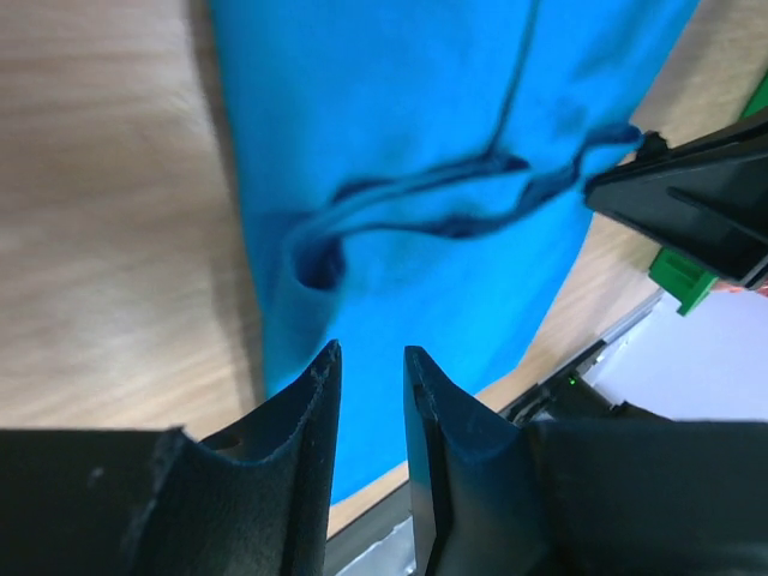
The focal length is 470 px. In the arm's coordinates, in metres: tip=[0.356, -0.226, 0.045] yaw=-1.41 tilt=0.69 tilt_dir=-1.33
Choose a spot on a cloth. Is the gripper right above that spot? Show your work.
Cloth: at (423, 141)
Spot straight below the gripper: (338, 311)
Error right in the image ≈ 0.039 m
Error up in the image ≈ 0.047 m
Image right, in the arm's axes = (cos(yaw), sin(yaw)) = (cos(-1.41), sin(-1.41)) = (0.160, -0.987)
Image up, in the arm's axes = (-sin(yaw), cos(yaw)) = (0.987, 0.160)
Move = error right × image right + error up × image up = 0.039 × (0.160, -0.987) + 0.047 × (0.987, 0.160) = (0.053, -0.031) m
Target = tip + move = (0.356, -0.226) + (0.053, -0.031) = (0.409, -0.257) m
Distance to move = √(0.053² + (-0.031)²) = 0.061 m
Lined up (within 0.02 m)? 0.061 ≥ 0.02, so no
